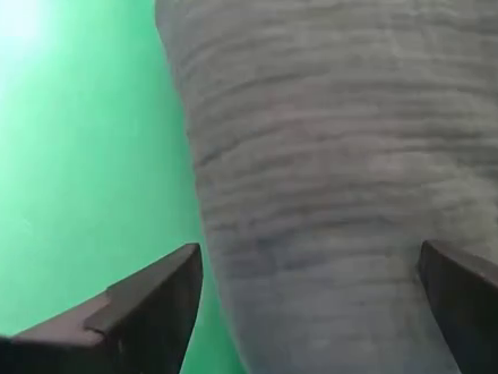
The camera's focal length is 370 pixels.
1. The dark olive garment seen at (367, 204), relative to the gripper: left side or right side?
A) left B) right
B) right
